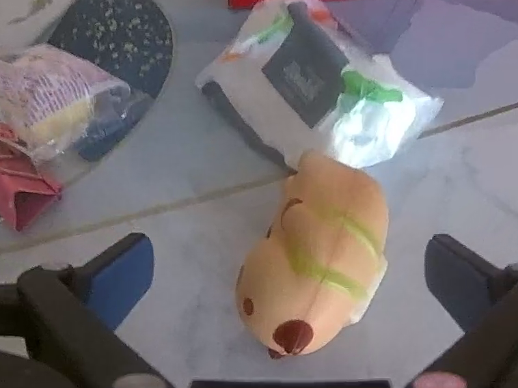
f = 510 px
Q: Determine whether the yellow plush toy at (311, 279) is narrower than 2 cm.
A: no
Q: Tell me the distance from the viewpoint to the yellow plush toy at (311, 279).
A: 16.6 cm
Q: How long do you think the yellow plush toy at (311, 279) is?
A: 7.6 cm
